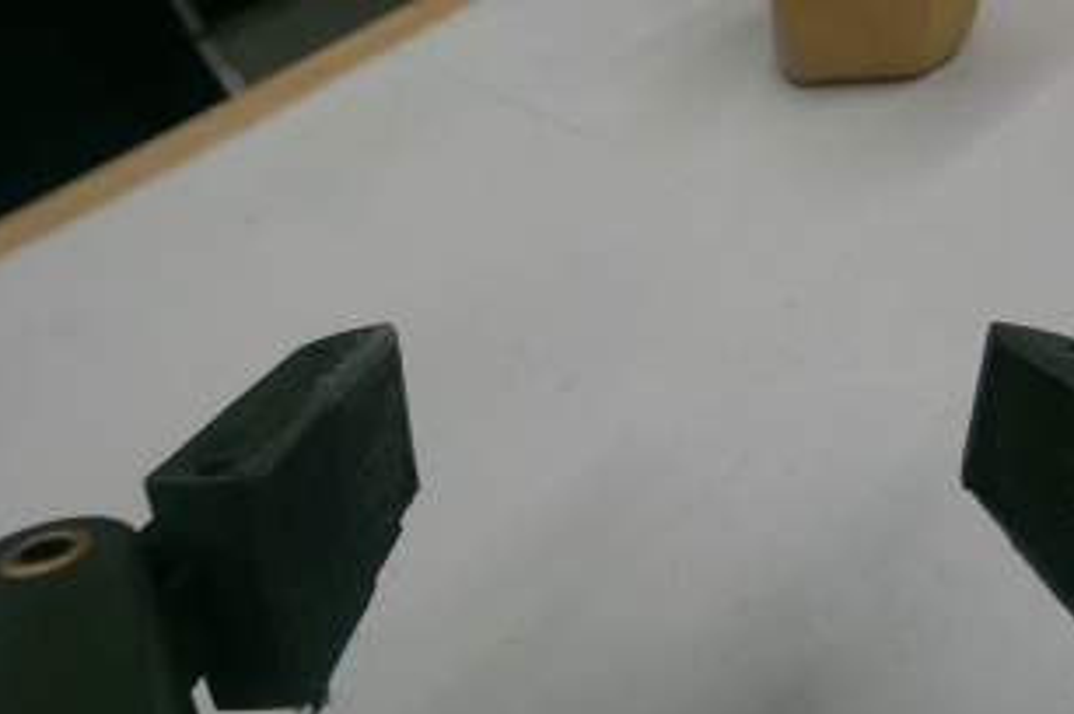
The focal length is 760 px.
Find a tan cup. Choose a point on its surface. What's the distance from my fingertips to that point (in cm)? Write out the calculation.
Where the fingertips would meet: at (684, 387), depth ≈ 10.8 cm
Tan cup: at (844, 40), depth ≈ 25.2 cm
Ahead = object depth − fingertip depth = 25.2 − 10.8 = 14.4 cm
Right of the fingertips ≈ 6.0 cm
Down from the fingertips ≈ -12.2 cm
Distance = √(ahead² + right² + down²) = √(14.4² + 6.0² + (-12.2)²) = 19.8 cm
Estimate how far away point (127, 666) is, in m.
0.055
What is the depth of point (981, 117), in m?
0.241
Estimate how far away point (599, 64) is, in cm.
31.5
